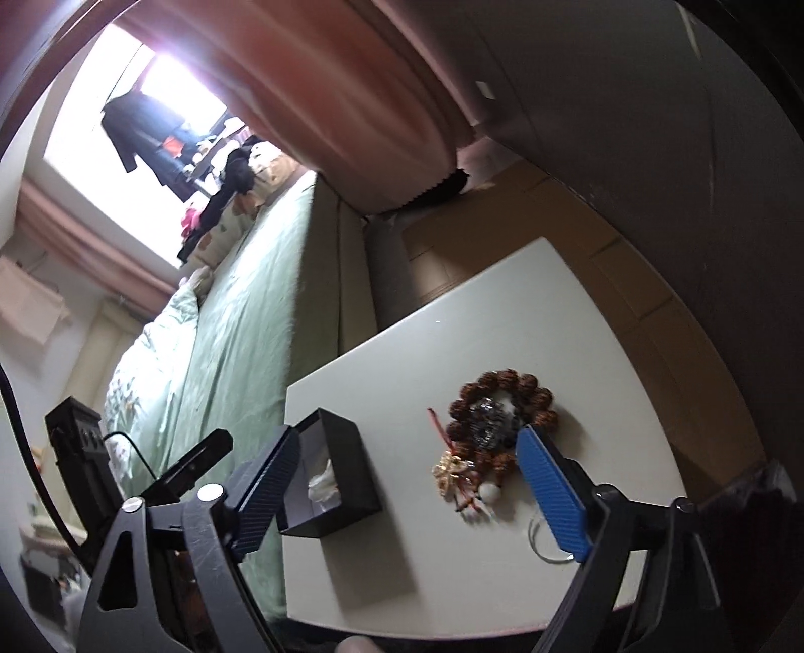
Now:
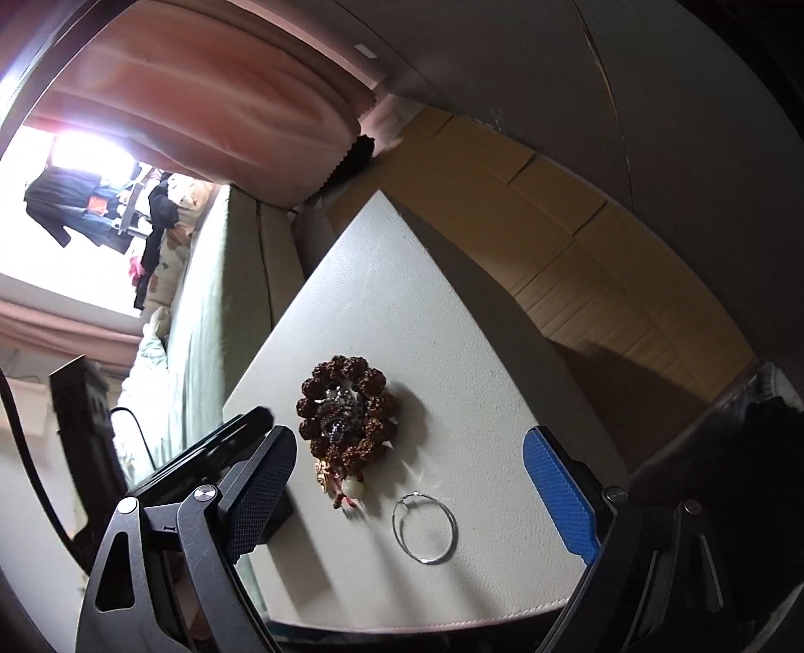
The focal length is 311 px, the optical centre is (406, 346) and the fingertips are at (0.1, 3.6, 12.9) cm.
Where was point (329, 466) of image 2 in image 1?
[462, 470]
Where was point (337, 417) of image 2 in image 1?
[490, 425]
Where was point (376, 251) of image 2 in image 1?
[540, 290]
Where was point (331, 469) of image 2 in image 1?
[463, 473]
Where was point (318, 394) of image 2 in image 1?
[474, 400]
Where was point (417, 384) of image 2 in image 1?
[577, 409]
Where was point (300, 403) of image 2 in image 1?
[455, 404]
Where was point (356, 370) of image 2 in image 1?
[532, 385]
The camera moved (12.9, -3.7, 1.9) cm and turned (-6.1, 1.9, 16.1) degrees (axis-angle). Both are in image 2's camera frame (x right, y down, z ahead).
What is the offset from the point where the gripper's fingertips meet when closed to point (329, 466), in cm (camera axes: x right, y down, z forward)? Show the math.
Match in image 1: (462, 470)
Lens distortion: too large to triangulate
Depth by eye ≈ 24.6 cm
Right of the camera ≈ -6.6 cm
Down from the camera ≈ 10.3 cm
From the fingertips = (right, down, depth) - fingertips = (-6.6, 10.3, 24.6) - (0.1, 3.6, 12.9) = (-6.7, 6.7, 11.7) cm
Between the fingers? no
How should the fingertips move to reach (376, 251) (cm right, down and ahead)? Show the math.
Match in image 1: (540, 290)
Lens distortion: too large to triangulate
Depth by eye ≈ 26.7 cm
Right of the camera ≈ -2.7 cm
Down from the camera ≈ -8.4 cm
From the fingertips = (right, down, depth) - fingertips = (-2.7, -8.4, 26.7) - (0.1, 3.6, 12.9) = (-2.8, -12.0, 13.8) cm
Between the fingers? no
